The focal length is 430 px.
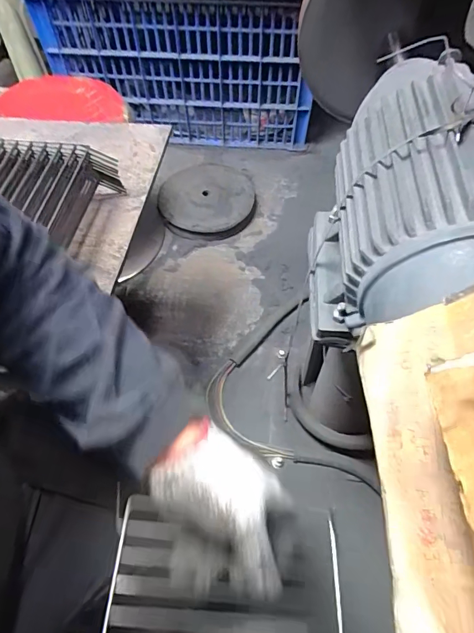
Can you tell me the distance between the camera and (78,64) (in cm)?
131.9

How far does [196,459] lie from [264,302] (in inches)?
32.95

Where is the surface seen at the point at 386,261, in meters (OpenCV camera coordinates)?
(0.130, -0.048, 0.376)

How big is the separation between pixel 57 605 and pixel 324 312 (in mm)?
402

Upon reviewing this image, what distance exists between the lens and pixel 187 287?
1.182 meters

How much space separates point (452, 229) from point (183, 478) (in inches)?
11.30

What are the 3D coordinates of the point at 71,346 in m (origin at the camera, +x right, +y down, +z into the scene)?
(-0.130, 0.024, 0.340)

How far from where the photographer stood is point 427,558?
7.70 inches

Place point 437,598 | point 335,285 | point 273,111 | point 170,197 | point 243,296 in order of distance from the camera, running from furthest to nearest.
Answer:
point 273,111 → point 170,197 → point 243,296 → point 335,285 → point 437,598

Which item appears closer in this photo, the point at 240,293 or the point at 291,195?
the point at 240,293

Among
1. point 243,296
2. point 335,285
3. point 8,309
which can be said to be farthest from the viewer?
point 243,296

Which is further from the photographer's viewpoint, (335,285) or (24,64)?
(24,64)

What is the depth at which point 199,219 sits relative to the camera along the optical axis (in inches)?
49.35

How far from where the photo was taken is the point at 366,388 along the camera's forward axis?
0.813 feet

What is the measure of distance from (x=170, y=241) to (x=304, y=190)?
1.571 ft

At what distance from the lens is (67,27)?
1230 mm

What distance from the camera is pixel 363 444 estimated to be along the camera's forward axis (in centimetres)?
84.8

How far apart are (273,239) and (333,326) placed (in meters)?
0.806

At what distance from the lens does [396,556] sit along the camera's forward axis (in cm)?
20.4

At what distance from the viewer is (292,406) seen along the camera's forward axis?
3.049 feet

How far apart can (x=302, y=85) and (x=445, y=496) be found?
136.7 centimetres

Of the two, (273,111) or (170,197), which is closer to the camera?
(170,197)

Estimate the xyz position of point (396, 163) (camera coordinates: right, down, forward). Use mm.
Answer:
(155, -148, 418)
